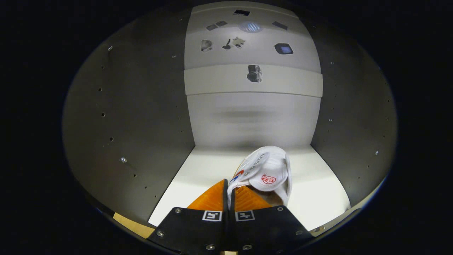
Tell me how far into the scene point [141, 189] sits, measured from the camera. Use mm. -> 119 mm, roughly.
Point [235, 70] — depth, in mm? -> I'd say 240 mm.
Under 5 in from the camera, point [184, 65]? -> no
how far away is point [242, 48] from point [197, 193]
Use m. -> Looks like 0.377 m.
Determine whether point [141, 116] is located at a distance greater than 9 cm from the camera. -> yes
